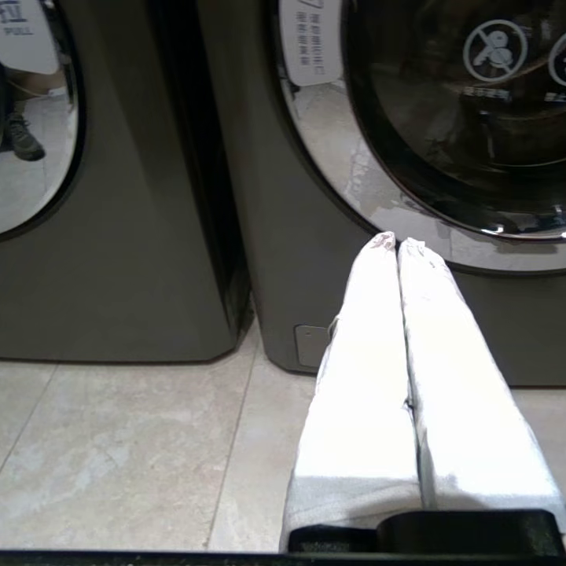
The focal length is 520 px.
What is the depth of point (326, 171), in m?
0.533
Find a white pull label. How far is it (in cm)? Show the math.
Position in the image: (319, 69)
Opposite edges: (282, 43), (339, 42)
Size in the image = √((339 − 282)² + (43 − 42)²) = 57 px
Actual size ≈ 4.9 cm
Distance from the camera = focal length × actual size / size in the image = 520 × 4.9 / 57 = 44.7 cm
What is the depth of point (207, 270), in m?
0.725
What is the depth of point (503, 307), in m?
0.693
